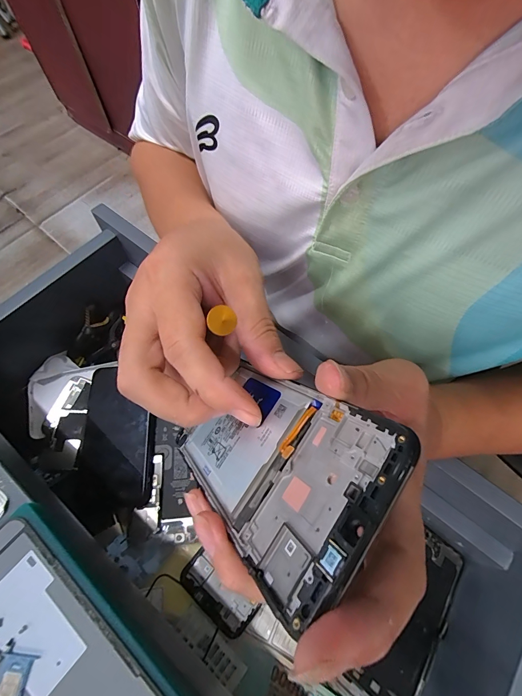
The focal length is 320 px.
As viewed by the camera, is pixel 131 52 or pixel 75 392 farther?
pixel 131 52

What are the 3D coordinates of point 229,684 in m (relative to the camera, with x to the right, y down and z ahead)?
(-0.027, 0.289, 0.274)

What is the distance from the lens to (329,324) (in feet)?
0.90

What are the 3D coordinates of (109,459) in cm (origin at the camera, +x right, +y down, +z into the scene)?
(-16.3, 12.1, 34.6)

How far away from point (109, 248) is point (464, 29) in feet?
1.17

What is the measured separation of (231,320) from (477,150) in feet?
0.44

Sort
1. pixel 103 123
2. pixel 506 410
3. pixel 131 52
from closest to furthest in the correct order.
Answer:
1. pixel 506 410
2. pixel 131 52
3. pixel 103 123

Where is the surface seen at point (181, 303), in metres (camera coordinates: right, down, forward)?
(-0.040, -0.022, 0.160)

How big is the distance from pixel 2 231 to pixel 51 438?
1338 millimetres

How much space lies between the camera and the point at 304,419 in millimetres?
141

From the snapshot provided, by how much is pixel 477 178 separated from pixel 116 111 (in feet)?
5.13

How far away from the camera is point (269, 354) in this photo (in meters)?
0.17

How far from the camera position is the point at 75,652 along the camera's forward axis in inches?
6.49

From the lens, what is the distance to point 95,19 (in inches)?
36.83

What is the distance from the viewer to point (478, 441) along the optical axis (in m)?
0.22

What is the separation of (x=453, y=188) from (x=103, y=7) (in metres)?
1.32

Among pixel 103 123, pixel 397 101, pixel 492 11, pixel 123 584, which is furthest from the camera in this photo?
pixel 103 123

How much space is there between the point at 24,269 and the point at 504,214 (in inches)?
57.34

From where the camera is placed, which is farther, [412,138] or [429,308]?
[429,308]

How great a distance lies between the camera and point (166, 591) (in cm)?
30.3

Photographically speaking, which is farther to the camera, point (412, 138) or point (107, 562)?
point (107, 562)

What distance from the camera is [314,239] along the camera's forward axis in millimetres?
221

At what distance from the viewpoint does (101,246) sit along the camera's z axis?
0.37 m
